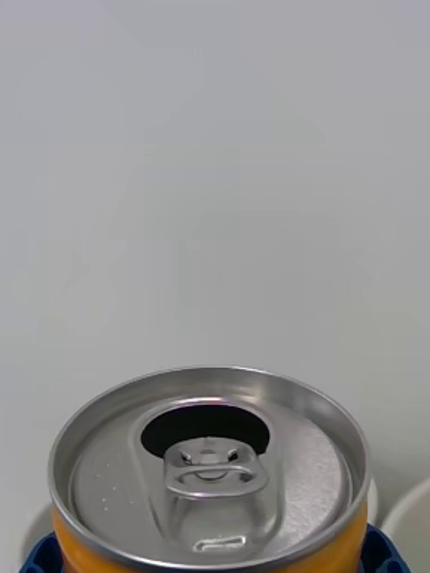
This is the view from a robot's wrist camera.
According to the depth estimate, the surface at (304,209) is 368 mm from the camera.
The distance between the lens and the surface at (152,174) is 417 mm.
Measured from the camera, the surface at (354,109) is 348 mm away.
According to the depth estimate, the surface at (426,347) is 358 mm from the camera.
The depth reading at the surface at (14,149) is 457 mm.
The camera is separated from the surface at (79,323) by 466 mm.
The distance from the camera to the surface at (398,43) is 334 mm.
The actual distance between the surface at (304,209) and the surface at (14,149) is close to 235 mm.
